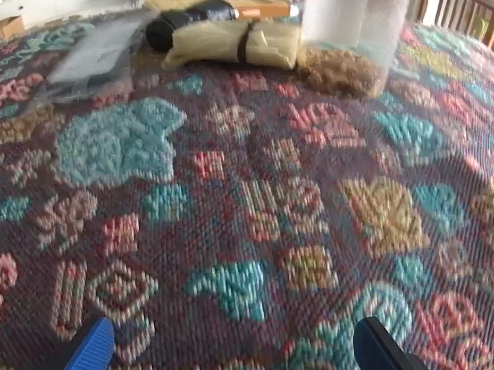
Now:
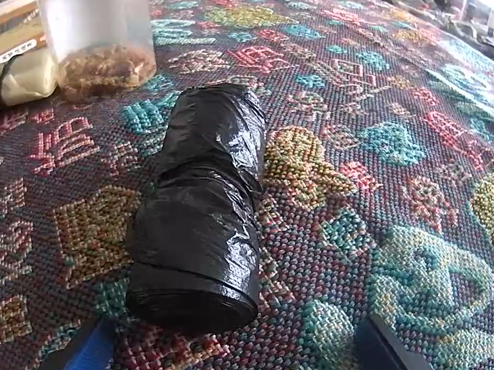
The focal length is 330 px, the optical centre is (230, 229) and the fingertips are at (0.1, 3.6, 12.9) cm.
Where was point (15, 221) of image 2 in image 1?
[294, 177]
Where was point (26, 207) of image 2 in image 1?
[304, 169]
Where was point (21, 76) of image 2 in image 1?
[273, 40]
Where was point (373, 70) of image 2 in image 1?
out of view
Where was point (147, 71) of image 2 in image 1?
[380, 87]
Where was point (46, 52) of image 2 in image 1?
[296, 31]
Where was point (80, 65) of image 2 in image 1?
[331, 58]
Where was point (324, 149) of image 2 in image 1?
out of view
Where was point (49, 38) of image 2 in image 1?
[299, 18]
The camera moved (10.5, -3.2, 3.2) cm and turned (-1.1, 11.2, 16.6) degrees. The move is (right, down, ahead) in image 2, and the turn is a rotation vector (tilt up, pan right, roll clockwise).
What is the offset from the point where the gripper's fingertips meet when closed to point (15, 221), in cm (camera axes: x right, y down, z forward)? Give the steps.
Match in image 1: (294, 177)
Lens distortion: too large to triangulate
Depth ≈ 14.8 cm
Right of the camera ≈ -11.4 cm
Down from the camera ≈ -0.4 cm
Offset = (right, down, depth) − fingertips = (-11.4, -0.4, 14.8) − (0.1, 3.6, 12.9) = (-11.5, -4.0, 1.9) cm
Would the fingertips close on that exact spot? no
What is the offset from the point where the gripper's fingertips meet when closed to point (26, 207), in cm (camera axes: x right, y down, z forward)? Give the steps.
Match in image 1: (304, 169)
Lens distortion: too large to triangulate
Depth ≈ 15.4 cm
Right of the camera ≈ -11.0 cm
Down from the camera ≈ -1.2 cm
Offset = (right, down, depth) − fingertips = (-11.0, -1.2, 15.4) − (0.1, 3.6, 12.9) = (-11.1, -4.8, 2.5) cm
Would the fingertips close on that exact spot? no
